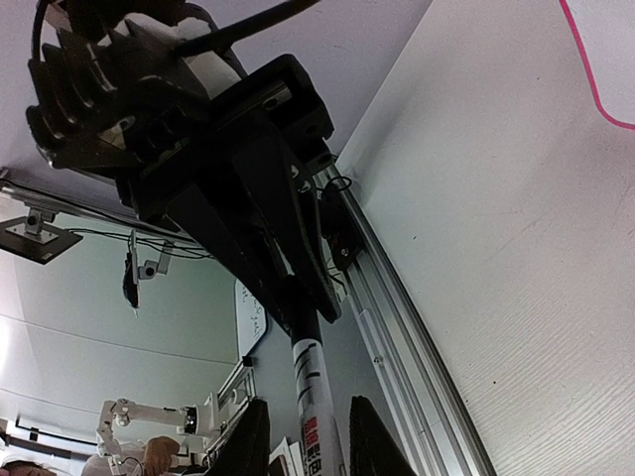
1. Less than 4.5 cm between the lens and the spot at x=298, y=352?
No
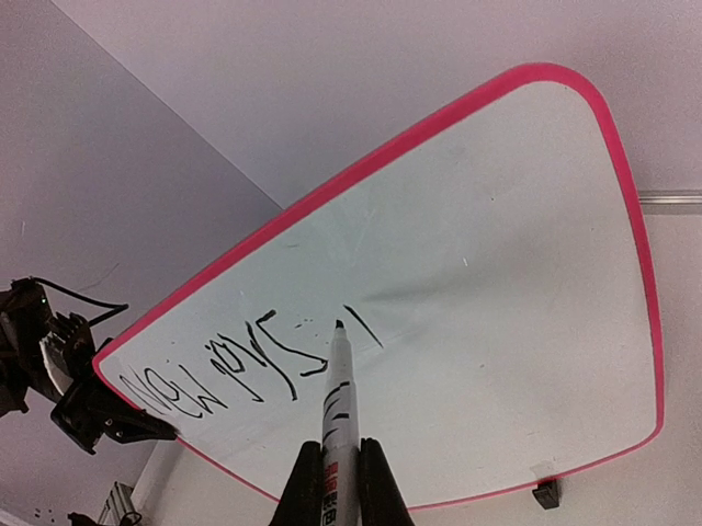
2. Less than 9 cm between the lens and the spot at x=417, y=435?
No
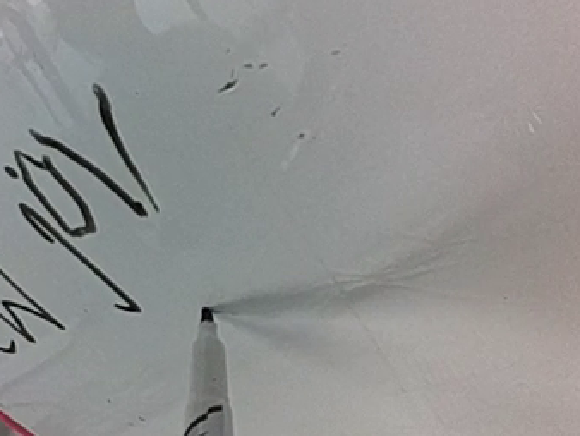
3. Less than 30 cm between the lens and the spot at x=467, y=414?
Yes
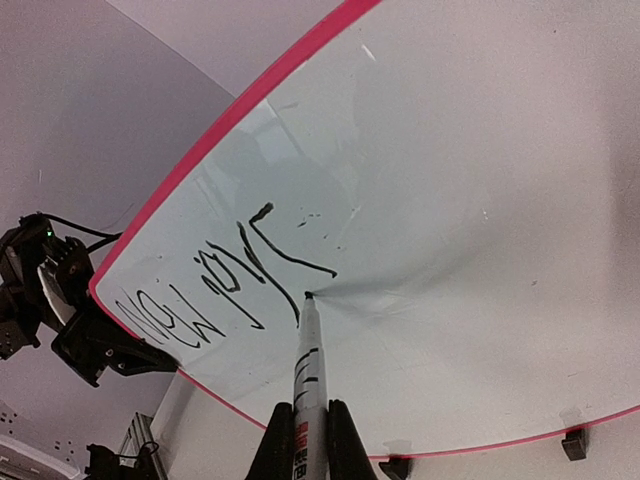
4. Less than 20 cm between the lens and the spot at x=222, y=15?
No
